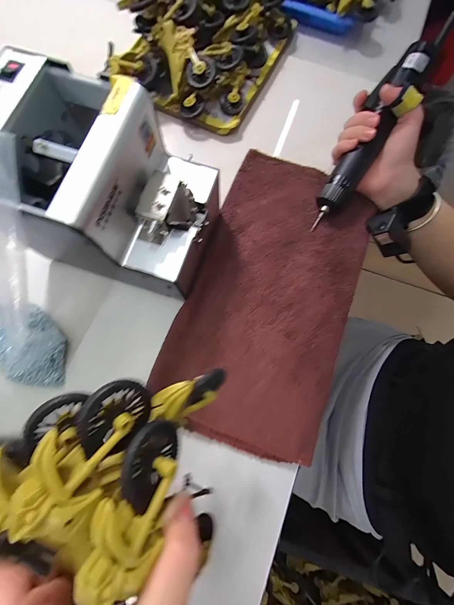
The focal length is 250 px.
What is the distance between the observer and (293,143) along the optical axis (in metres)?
0.617

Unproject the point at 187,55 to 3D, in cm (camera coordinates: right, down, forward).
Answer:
(-4.9, -31.2, 31.6)

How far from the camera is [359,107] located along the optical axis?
30.7 centimetres

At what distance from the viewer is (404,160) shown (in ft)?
0.941

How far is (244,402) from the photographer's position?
0.267m

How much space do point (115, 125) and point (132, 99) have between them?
0.087 ft

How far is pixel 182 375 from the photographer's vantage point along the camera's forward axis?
0.270 meters

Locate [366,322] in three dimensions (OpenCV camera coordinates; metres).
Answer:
(0.259, 0.037, 0.463)

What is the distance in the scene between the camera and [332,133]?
54.3cm

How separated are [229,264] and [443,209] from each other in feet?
0.921

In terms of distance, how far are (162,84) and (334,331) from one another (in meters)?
0.403

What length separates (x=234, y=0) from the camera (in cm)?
32.8

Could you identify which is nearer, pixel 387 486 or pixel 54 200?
pixel 54 200

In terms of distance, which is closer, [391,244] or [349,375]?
[391,244]

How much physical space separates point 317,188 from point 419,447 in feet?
1.188

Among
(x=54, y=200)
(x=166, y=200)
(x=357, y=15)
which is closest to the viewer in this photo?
(x=54, y=200)

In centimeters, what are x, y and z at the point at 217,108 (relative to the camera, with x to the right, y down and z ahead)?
(-1.3, -27.5, 35.5)

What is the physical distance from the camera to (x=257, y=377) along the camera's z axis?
10.89 inches

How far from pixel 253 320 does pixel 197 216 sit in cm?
13.0

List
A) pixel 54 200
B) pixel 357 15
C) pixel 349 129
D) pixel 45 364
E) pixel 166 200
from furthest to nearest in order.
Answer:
pixel 357 15
pixel 349 129
pixel 45 364
pixel 166 200
pixel 54 200

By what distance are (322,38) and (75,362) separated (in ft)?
1.955

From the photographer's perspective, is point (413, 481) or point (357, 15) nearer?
point (413, 481)

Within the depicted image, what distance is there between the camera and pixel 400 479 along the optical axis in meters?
0.321
